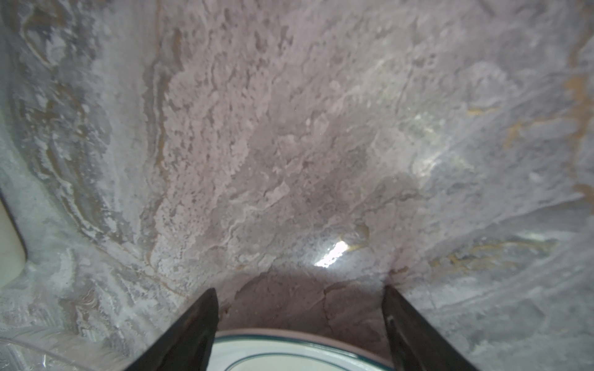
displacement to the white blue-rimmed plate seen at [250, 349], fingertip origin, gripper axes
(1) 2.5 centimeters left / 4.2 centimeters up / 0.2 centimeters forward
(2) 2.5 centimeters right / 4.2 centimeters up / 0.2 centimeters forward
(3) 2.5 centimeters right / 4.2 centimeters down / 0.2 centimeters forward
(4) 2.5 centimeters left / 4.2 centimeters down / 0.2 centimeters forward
(4)

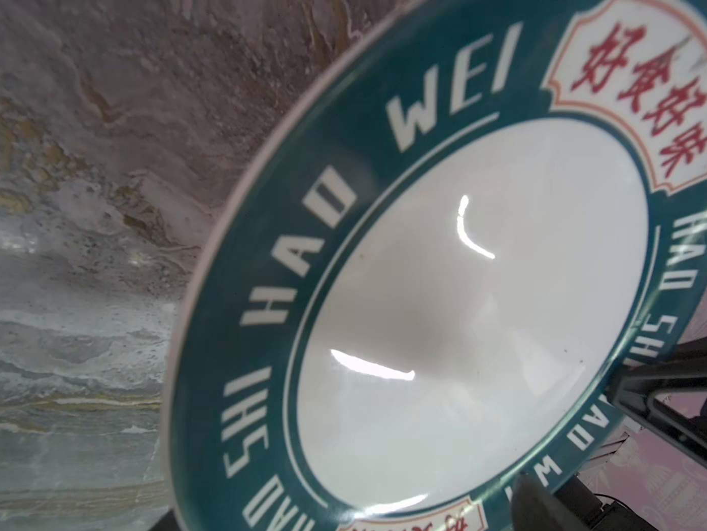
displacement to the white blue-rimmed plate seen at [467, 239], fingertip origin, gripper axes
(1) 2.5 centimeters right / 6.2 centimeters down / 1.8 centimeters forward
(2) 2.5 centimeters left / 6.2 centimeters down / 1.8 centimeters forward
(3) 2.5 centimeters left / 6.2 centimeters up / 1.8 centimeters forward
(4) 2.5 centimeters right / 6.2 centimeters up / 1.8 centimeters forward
(4)

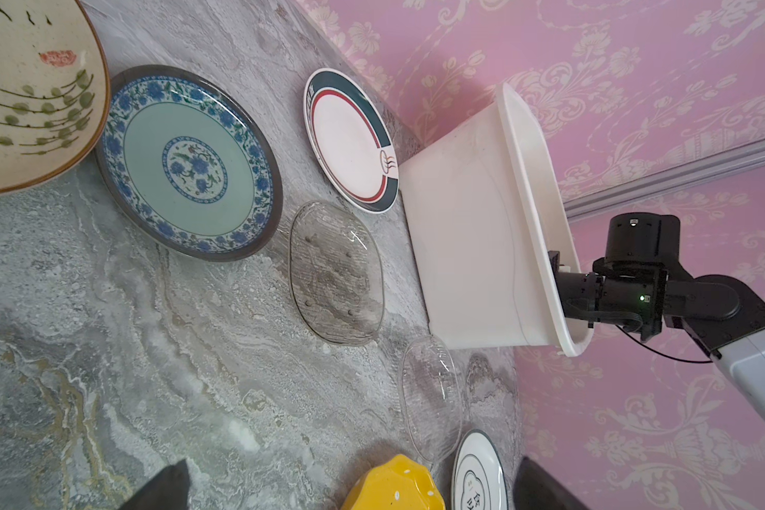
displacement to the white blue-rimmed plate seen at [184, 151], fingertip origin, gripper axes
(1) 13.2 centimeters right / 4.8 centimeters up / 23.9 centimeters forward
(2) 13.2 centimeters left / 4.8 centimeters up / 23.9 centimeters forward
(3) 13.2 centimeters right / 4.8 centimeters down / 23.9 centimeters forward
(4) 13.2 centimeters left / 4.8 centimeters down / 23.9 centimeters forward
(2)

